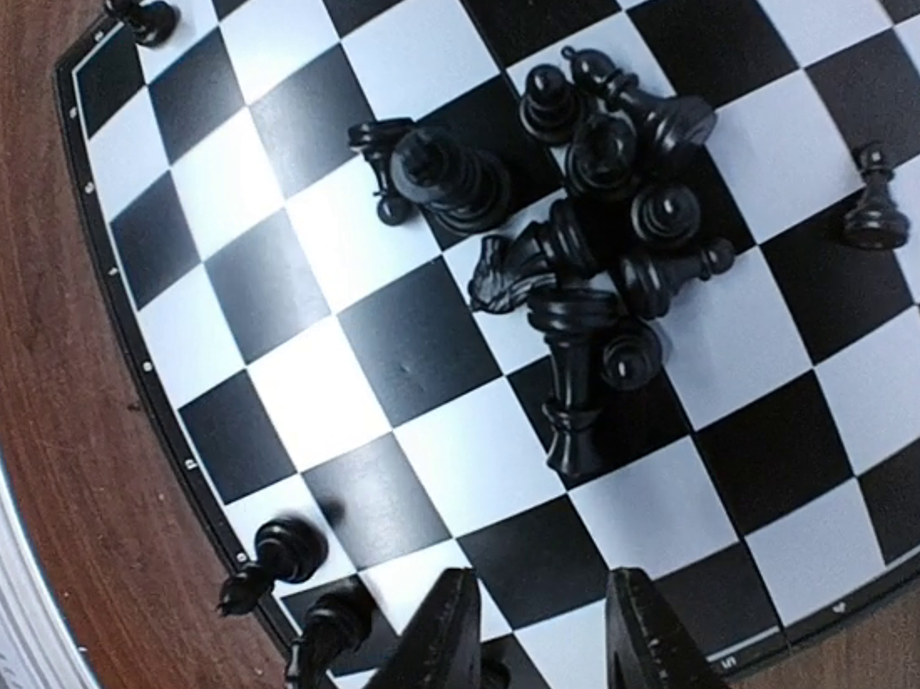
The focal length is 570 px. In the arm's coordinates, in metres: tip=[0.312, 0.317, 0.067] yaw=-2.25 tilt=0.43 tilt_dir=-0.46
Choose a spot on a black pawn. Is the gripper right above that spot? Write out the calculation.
Black pawn: at (154, 20)
Going straight down, the gripper lands at: (558, 522)
Offset right in the picture ≈ -0.117 m
Offset up in the picture ≈ 0.141 m
Picture right, in the arm's axes = (cos(yaw), sin(yaw)) = (cos(-2.25), sin(-2.25)) = (-0.628, -0.778)
Picture up, in the arm's axes = (-sin(yaw), cos(yaw)) = (0.778, -0.628)
Move = offset right · picture right + offset up · picture up = -0.117 · (-0.628, -0.778) + 0.141 · (0.778, -0.628) = (0.183, 0.002) m
Goal = tip + move = (0.312, 0.317) + (0.183, 0.002) = (0.495, 0.319) m
Distance to move = √(0.183² + 0.002²) = 0.183 m
Lined up (within 0.02 m)? 0.183 ≥ 0.02, so no
